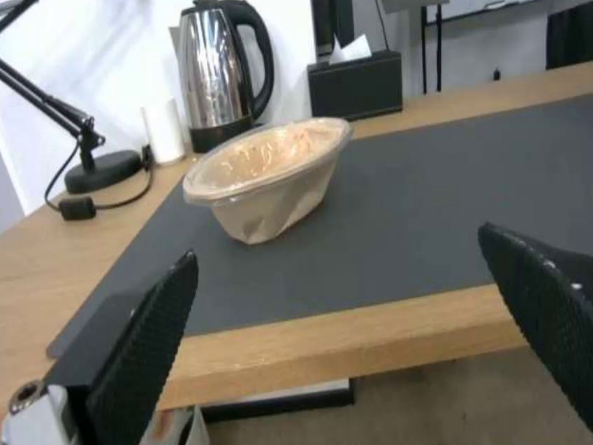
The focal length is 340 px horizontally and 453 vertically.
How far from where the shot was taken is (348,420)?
1.216m

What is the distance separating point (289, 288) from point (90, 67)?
0.816 metres

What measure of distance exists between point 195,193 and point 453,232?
0.792ft

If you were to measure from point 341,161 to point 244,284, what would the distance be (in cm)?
27.7

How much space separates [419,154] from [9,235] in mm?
652

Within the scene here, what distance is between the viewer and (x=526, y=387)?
3.922 ft

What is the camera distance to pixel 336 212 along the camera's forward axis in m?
0.394

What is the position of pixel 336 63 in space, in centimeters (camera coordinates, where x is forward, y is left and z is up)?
(74.6, -8.9, 26.6)

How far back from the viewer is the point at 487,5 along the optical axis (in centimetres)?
243.7

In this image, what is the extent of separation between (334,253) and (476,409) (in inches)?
44.56

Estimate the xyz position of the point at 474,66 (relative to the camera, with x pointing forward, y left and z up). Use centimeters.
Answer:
(270.9, -146.9, 96.3)

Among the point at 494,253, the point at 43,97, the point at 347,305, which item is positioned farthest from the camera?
the point at 43,97

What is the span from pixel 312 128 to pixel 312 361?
0.280 m

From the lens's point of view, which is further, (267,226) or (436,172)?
(436,172)

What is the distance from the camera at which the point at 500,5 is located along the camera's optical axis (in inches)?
95.06

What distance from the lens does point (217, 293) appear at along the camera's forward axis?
30.9 centimetres

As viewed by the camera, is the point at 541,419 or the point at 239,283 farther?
the point at 541,419

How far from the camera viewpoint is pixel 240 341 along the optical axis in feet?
0.829

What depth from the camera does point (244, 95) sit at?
0.748 metres

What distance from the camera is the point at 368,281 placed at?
277 mm

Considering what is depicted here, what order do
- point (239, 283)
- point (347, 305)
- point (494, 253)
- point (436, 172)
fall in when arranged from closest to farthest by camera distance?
point (494, 253) → point (347, 305) → point (239, 283) → point (436, 172)

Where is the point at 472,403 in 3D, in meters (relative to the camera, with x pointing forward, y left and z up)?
(1.183, -0.627, -0.483)

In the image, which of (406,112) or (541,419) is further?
(541,419)
